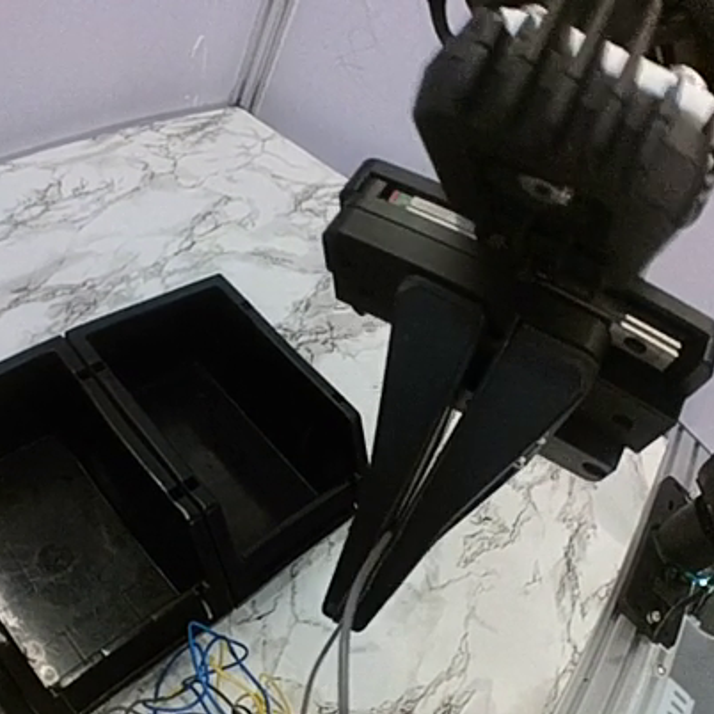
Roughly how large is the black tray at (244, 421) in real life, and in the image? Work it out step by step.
True span: about 18.0 cm
Edge pixels: (161, 296), (317, 540)
Apparent span = sqrt((317 - 161)^2 + (540 - 296)^2) = 290 px
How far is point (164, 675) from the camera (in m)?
0.30
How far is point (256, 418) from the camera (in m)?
0.42
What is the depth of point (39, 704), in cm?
23.1
